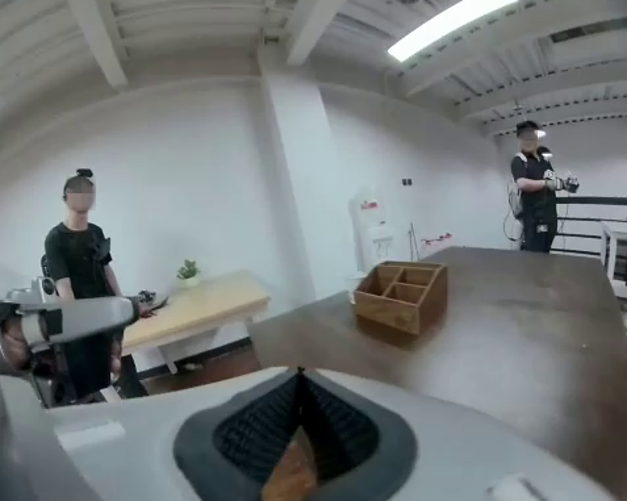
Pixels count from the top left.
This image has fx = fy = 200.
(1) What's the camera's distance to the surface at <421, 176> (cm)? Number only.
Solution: 251.5
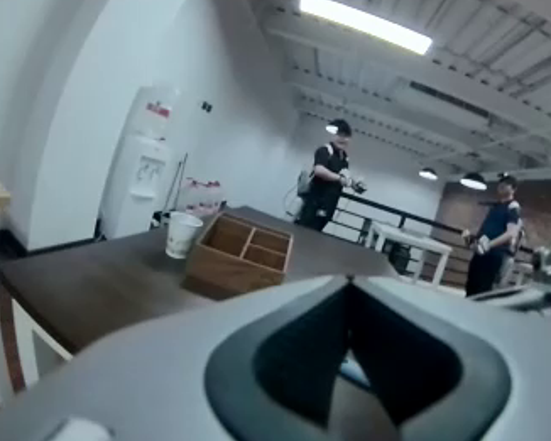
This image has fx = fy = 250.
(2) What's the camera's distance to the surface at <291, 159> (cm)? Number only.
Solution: 463.9
